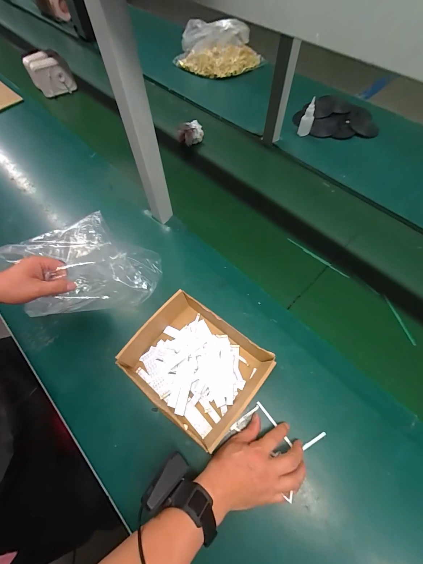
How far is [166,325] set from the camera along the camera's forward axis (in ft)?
1.651

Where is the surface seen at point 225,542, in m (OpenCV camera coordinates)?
(0.020, 0.389, 0.370)

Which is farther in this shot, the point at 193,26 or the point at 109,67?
the point at 193,26

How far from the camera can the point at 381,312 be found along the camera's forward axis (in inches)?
20.49

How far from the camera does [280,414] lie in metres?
0.431

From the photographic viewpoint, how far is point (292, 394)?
446 mm

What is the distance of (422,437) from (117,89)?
0.741 metres

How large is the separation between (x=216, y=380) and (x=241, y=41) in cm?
116.4

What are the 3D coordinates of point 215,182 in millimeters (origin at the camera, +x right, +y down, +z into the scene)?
(11, -292, 729)

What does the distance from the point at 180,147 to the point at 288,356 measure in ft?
2.282

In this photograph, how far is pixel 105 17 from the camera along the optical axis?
0.988 ft

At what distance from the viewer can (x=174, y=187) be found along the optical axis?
0.732 m

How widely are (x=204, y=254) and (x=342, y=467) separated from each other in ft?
1.560

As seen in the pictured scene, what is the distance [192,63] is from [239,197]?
669 mm

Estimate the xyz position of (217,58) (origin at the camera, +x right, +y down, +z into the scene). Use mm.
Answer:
(23, -876, 968)

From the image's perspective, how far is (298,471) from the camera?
36.4 centimetres

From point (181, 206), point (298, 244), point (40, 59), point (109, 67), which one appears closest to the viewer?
point (109, 67)

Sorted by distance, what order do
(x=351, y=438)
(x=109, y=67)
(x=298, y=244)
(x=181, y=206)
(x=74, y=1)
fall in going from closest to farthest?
(x=109, y=67)
(x=351, y=438)
(x=298, y=244)
(x=181, y=206)
(x=74, y=1)

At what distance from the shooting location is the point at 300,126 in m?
0.757

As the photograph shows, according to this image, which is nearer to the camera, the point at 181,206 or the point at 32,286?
the point at 32,286

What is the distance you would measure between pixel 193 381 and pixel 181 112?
0.940 metres

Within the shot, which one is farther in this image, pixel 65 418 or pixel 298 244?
pixel 298 244

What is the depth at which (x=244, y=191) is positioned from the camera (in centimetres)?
69.8
